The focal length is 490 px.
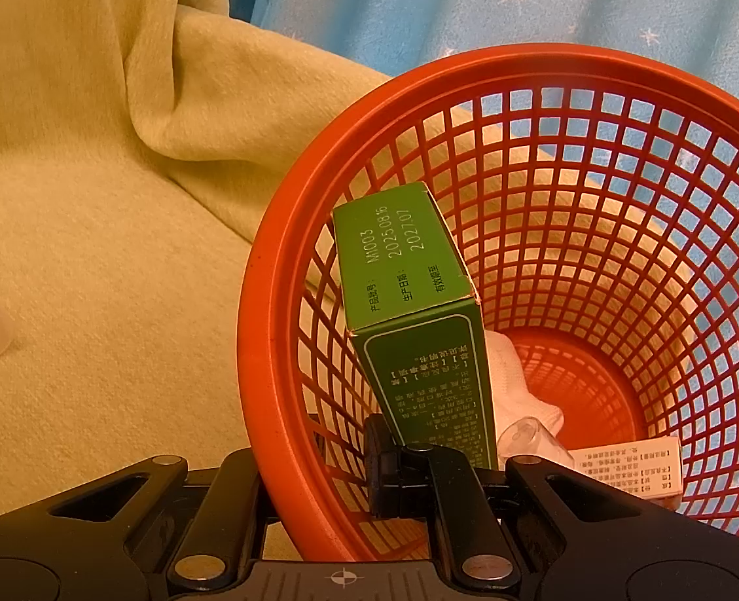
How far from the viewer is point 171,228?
1.264ft

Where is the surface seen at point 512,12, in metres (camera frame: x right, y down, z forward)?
(0.122, -0.238, 0.343)

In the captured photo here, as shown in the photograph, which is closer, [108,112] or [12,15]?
[12,15]

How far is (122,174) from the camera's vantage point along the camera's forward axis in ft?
1.287

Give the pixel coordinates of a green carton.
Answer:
(410, 302)

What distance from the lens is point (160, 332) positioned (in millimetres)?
309

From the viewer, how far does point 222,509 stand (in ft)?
0.219

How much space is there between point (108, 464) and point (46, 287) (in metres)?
0.152

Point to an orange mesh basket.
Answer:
(672, 72)

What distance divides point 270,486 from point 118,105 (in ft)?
1.353

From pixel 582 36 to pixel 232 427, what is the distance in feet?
1.360

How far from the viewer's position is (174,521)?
0.228 feet

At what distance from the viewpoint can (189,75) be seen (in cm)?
33.0

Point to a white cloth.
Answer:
(522, 387)

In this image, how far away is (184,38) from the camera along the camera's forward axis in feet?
1.102

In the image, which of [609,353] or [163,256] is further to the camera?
[163,256]

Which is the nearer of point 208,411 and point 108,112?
point 208,411

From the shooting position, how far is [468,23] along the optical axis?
0.371m

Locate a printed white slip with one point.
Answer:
(633, 469)

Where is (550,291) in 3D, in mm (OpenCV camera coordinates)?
(95, -4, 243)

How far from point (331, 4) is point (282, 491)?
0.500m
